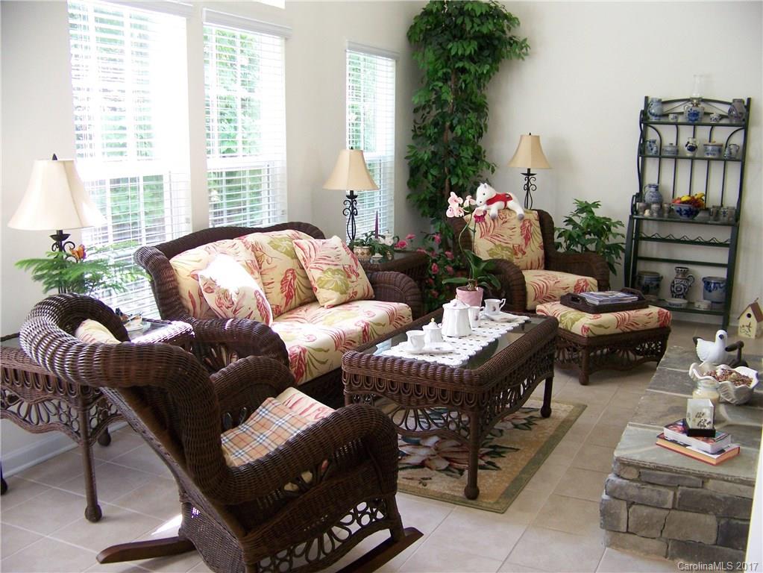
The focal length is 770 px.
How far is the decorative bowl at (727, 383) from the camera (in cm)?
336.8
